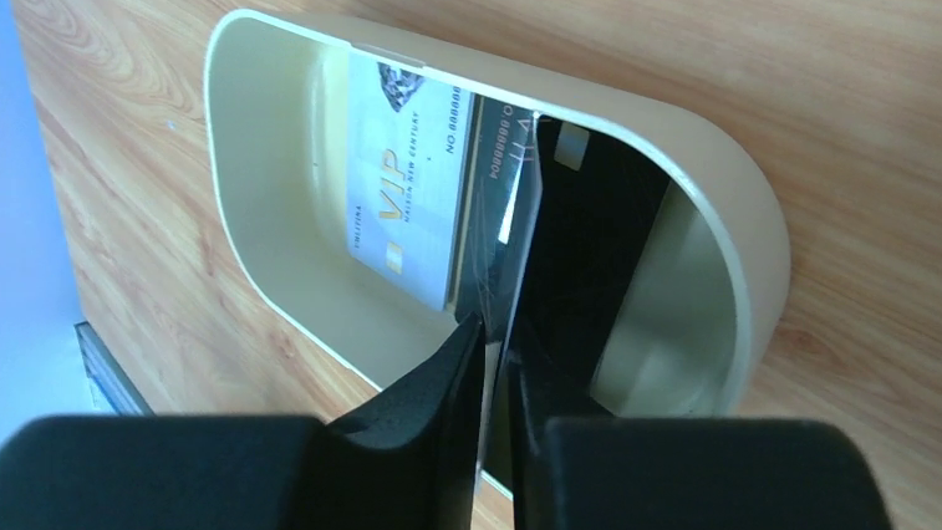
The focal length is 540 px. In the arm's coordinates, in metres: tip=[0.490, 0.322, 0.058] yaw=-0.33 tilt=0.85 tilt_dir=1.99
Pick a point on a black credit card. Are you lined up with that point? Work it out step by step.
Black credit card: pixel (509, 219)
Where the gripper would land if it went straight down: (497, 324)
Gap right in the image ≈ 0.001 m
Gap up in the image ≈ 0.030 m
Image right, in the arm's axes = (cos(yaw), sin(yaw)) = (cos(-0.33), sin(-0.33)) = (0.946, -0.324)
Image up, in the arm's axes = (-sin(yaw), cos(yaw)) = (0.324, 0.946)
Move = gap right × image right + gap up × image up = 0.001 × (0.946, -0.324) + 0.030 × (0.324, 0.946) = (0.011, 0.028) m
New position = tip + move = (0.490, 0.322) + (0.011, 0.028) = (0.501, 0.350) m
Distance to move = √(0.011² + 0.028²) = 0.030 m
Lined up (within 0.02 m)? 0.030 ≥ 0.02, so no
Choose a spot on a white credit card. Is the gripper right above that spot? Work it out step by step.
White credit card: pixel (395, 202)
Where the gripper would land if it went straight down: (497, 324)
Gap right in the image ≈ -0.056 m
Gap up in the image ≈ 0.026 m
Image right, in the arm's axes = (cos(yaw), sin(yaw)) = (cos(-0.33), sin(-0.33)) = (0.946, -0.324)
Image up, in the arm's axes = (-sin(yaw), cos(yaw)) = (0.324, 0.946)
Move = gap right × image right + gap up × image up = -0.056 × (0.946, -0.324) + 0.026 × (0.324, 0.946) = (-0.045, 0.043) m
New position = tip + move = (0.490, 0.322) + (-0.045, 0.043) = (0.445, 0.365) m
Distance to move = √((-0.045)² + 0.043²) = 0.062 m
Lined up (within 0.02 m)? 0.062 ≥ 0.02, so no
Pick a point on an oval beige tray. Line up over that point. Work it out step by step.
Oval beige tray: pixel (755, 233)
Where the gripper would land if it went straight down: (497, 324)
Gap right in the image ≈ 0.064 m
Gap up in the image ≈ 0.037 m
Image right, in the arm's axes = (cos(yaw), sin(yaw)) = (cos(-0.33), sin(-0.33)) = (0.946, -0.324)
Image up, in the arm's axes = (-sin(yaw), cos(yaw)) = (0.324, 0.946)
Move = gap right × image right + gap up × image up = 0.064 × (0.946, -0.324) + 0.037 × (0.324, 0.946) = (0.073, 0.014) m
New position = tip + move = (0.490, 0.322) + (0.073, 0.014) = (0.563, 0.336) m
Distance to move = √(0.073² + 0.014²) = 0.074 m
Lined up before moving (within 0.02 m)? 0.074 ≥ 0.02, so no
